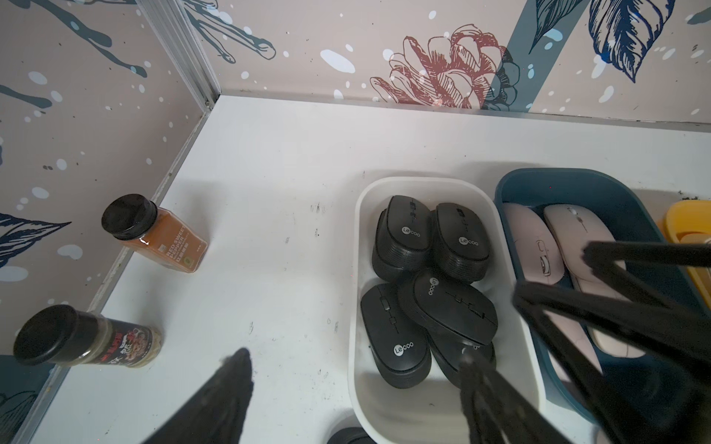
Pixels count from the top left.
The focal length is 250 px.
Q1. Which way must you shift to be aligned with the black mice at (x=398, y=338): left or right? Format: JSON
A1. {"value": "right"}

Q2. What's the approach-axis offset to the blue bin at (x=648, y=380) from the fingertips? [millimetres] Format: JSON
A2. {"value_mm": 94}

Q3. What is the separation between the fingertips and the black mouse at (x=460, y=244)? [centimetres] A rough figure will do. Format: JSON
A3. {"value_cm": 20}

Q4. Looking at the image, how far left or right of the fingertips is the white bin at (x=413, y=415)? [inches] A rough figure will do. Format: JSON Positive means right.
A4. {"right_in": 2}

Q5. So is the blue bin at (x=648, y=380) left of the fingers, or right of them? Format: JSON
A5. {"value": "right"}

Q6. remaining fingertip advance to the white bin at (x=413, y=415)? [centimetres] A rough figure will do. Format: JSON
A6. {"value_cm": 7}

